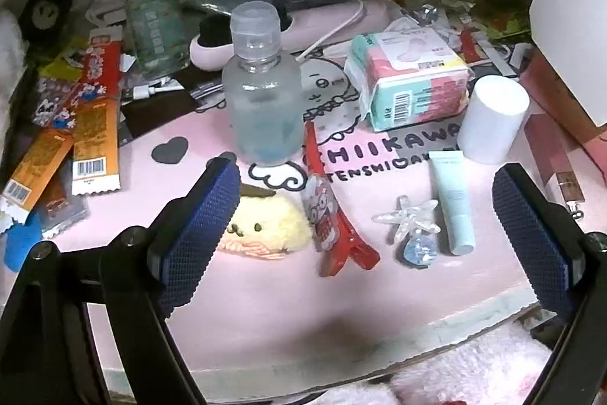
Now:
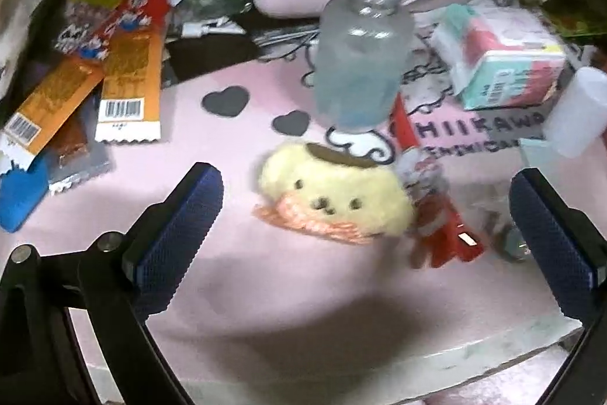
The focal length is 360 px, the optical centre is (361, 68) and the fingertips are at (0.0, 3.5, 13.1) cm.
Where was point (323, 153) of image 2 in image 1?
[239, 188]
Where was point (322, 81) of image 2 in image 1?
[237, 126]
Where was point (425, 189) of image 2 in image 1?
[322, 210]
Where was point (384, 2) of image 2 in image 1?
[266, 58]
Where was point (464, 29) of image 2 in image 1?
[365, 59]
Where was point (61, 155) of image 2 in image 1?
[49, 209]
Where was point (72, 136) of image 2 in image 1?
[55, 193]
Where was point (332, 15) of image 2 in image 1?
[230, 74]
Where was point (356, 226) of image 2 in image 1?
[262, 244]
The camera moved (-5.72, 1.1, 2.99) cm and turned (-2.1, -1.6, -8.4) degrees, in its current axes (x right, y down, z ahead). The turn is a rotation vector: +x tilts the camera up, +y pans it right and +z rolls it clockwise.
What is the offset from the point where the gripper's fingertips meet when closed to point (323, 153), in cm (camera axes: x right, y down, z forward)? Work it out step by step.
In image 1: (239, 188)
Lens distortion: too large to triangulate
Depth by eye ≈ 15.8 cm
Right of the camera = (x − centre x) × depth ÷ focal length = (323 − 361) × 15.8 ÷ 360 = -1.7 cm
Down from the camera = (y − centre y) × depth ÷ focal length = (153 − 68) × 15.8 ÷ 360 = 3.7 cm
Offset = (right, down, depth) − fingertips = (-1.7, 3.7, 15.8) − (0.0, 3.5, 13.1) = (-1.7, 0.2, 2.7) cm
If I closed now, would that point be between the fingertips? no
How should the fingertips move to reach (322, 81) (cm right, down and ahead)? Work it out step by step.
In image 1: (237, 126)
Lens distortion: too large to triangulate
Depth by eye ≈ 18.7 cm
Right of the camera = (x − centre x) × depth ÷ focal length = (322 − 361) × 18.7 ÷ 360 = -2.0 cm
Down from the camera = (y − centre y) × depth ÷ focal length = (81 − 68) × 18.7 ÷ 360 = 0.7 cm
Offset = (right, down, depth) − fingertips = (-2.0, 0.7, 18.7) − (0.0, 3.5, 13.1) = (-2.0, -2.8, 5.6) cm
If I closed now, would that point be between the fingertips? no
